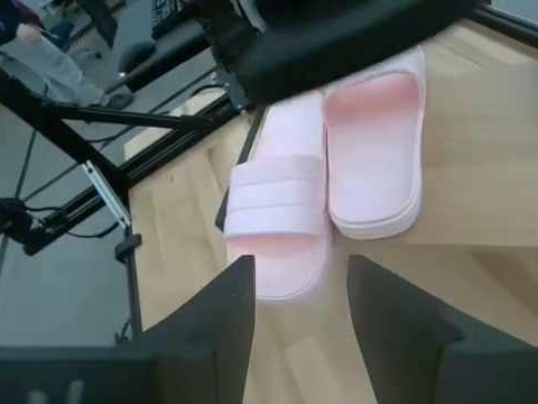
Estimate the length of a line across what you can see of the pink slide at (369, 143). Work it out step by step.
Actual size ≈ 8.4 cm
Edge pixels: (328, 143), (420, 143)
Size in pixels = 420 - 328 = 92 px
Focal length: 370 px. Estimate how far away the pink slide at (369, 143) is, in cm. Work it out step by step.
Distance from the camera = focal length × actual size / size in pixels = 370 × 8.4 / 92 = 33.8 cm
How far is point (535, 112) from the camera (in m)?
0.314
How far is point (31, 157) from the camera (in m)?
3.775
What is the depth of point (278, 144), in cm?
38.6
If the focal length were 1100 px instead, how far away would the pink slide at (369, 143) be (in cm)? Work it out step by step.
Distance from the camera = focal length × actual size / size in pixels = 1100 × 8.4 / 92 = 100.4 cm
